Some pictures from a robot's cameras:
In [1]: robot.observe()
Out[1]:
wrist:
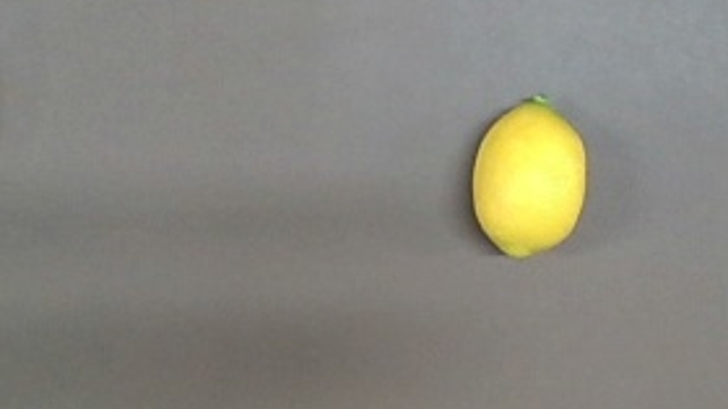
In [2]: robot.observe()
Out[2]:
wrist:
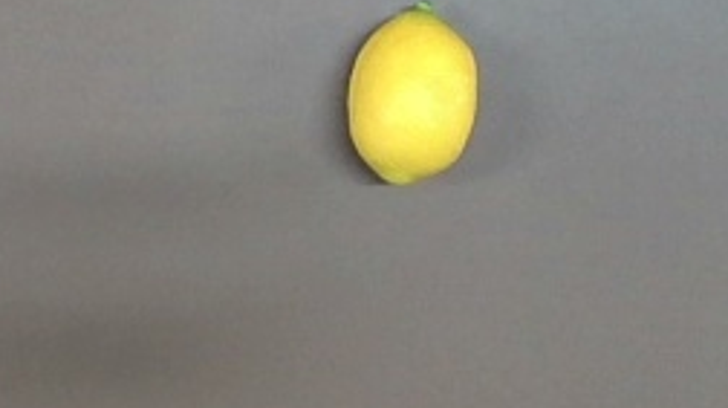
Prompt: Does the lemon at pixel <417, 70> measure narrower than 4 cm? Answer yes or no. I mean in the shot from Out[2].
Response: no

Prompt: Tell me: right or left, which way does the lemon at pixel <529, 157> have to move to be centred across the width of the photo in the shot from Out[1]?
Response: left

